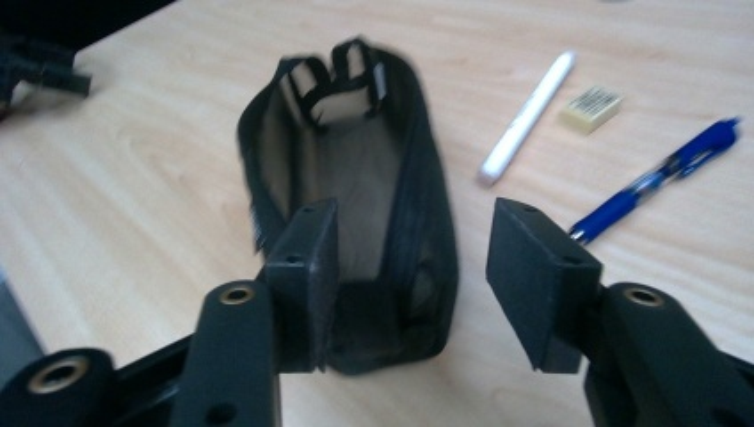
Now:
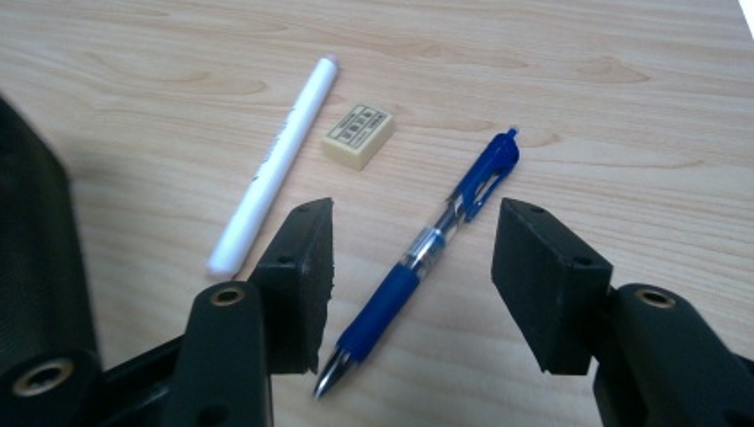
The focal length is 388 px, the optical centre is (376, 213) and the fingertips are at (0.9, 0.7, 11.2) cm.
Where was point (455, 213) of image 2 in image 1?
[670, 169]
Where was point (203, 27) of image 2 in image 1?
[461, 28]
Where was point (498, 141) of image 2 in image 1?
[717, 127]
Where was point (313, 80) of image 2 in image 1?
[554, 69]
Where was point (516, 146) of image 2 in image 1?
[734, 132]
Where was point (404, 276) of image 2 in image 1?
[624, 200]
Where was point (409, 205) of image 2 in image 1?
[628, 162]
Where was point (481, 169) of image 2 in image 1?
[699, 144]
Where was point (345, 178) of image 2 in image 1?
[576, 138]
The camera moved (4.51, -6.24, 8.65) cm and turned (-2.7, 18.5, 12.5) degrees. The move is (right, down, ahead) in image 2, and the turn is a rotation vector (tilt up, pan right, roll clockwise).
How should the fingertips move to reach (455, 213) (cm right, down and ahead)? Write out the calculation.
Match in image 1: (670, 169)
Lens distortion: small
With the camera's turn undone = (670, 169) rotated by (2.7, -18.5, -12.5) degrees = (494, 118)
Disparity in y = 118 − 213 = -95 px
Pixels from centre = 118 − 213 = -95 px
Depth = (focal length × move down − pixels from centre × move ahead) / disparity = (388 × (-6.24) − (-95) × 8.65) / (-95) = (-2421.12 − (-821.75)) / (-95) = -1599.37 / (-95) = 16.8 cm
Right of the camera = (x − centre x) × depth / focal length = (455 − 376) × 16.8 / 388 = 3.4 cm
Down from the camera = (y − centre y) × depth / focal length = (213 − 213) × 16.8 / 388 = 0.0 cm
Offset = (right, down, depth) − fingertips = (3.4, 0.0, 16.8) − (0.9, 0.7, 11.2) = (2.5, -0.7, 5.6) cm
Would closing now pinch that exact spot? no
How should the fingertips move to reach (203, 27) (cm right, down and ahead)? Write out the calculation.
Match in image 1: (461, 28)
Lens distortion: small
With the camera's turn undone = (461, 28) rotated by (2.7, -18.5, -12.5) degrees = (291, 5)
Disparity in x = 291 − 203 = 88 px
Pixels from centre = 291 − 376 = -85 px
Depth = (focal length × move right − pixels from centre × move ahead) / disparity = (388 × 4.51 − (-85) × 8.65) / 88 = (1749.88 − (-735.25)) / 88 = 2485.13 / 88 = 28.2 cm
Right of the camera ≈ -12.7 cm
Down from the camera ≈ -13.6 cm
Offset = (right, down, depth) − fingertips = (-12.7, -13.6, 28.2) − (0.9, 0.7, 11.2) = (-13.6, -14.3, 17.0) cm
Would closing now pinch that exact spot? no
